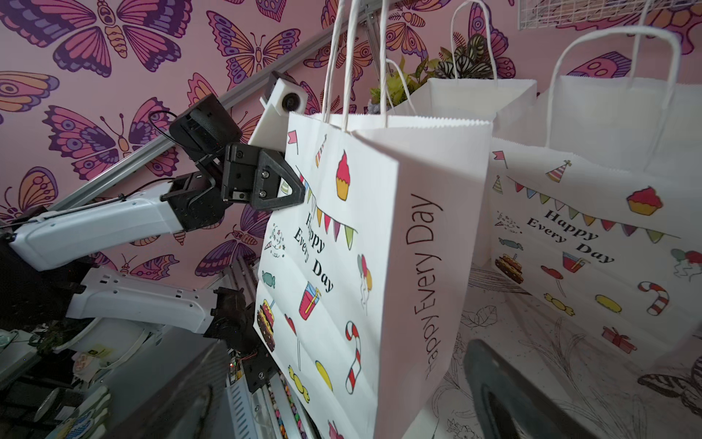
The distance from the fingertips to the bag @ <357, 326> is 6.9cm.
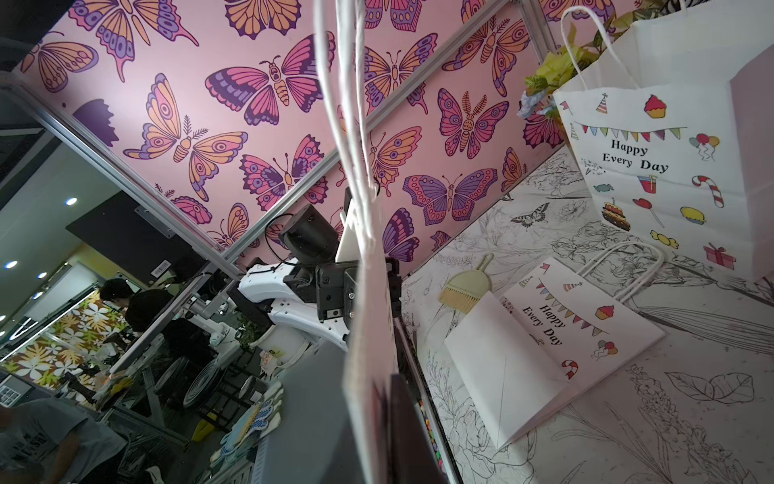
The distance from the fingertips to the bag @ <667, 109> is 40.1cm.
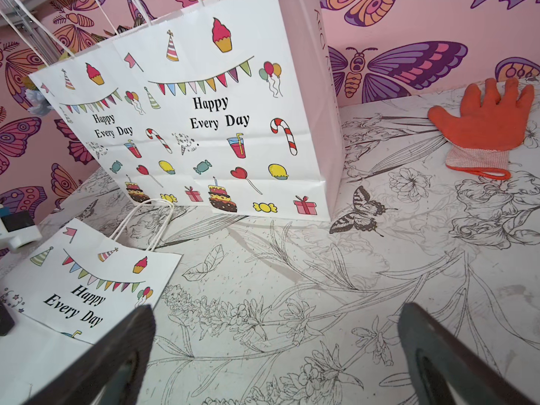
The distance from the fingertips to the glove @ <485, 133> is 42.8cm.
